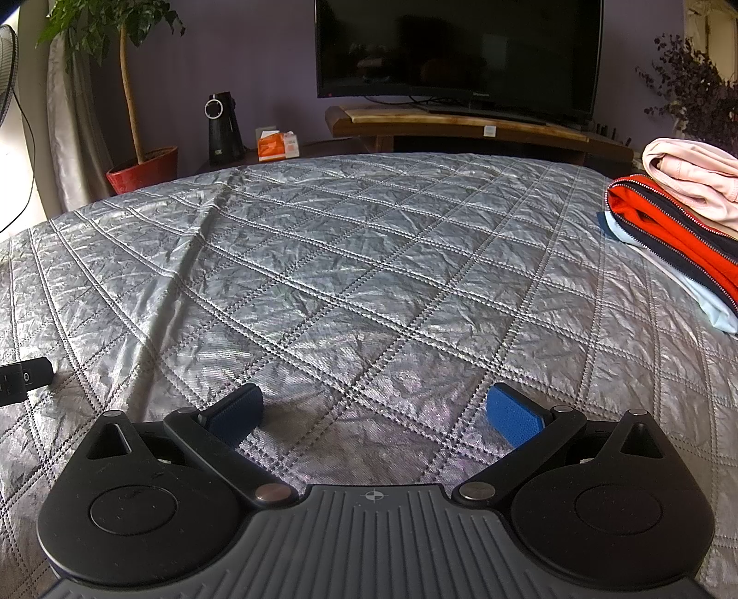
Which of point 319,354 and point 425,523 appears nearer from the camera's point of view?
point 425,523

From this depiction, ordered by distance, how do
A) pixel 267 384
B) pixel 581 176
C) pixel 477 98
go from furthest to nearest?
pixel 477 98, pixel 581 176, pixel 267 384

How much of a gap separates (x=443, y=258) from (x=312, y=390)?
14.8 centimetres

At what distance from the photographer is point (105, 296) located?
0.224m

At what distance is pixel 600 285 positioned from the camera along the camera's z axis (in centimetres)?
23.3

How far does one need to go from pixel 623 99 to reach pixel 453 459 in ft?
6.593

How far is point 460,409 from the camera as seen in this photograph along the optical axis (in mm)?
154

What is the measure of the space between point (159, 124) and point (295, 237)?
1282mm

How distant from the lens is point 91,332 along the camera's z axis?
19.0cm

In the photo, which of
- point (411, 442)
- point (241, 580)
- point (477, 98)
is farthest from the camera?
point (477, 98)

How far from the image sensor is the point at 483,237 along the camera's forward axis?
28.5cm

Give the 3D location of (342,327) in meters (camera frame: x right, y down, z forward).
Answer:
(-0.020, 0.008, 0.197)

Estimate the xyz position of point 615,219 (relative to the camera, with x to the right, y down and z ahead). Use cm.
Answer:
(22.0, -8.7, 25.3)

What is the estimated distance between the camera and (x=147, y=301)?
215mm

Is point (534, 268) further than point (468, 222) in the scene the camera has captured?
No

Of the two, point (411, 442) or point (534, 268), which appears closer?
point (411, 442)

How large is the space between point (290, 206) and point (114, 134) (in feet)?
4.071

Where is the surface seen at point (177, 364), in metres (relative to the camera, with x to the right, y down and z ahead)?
(-0.113, 0.029, 0.172)

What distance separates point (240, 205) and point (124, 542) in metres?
0.363

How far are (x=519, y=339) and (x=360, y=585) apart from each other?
0.578 ft

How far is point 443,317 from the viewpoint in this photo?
0.671 ft

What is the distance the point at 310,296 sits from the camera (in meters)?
0.219

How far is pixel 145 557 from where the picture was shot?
0.117ft
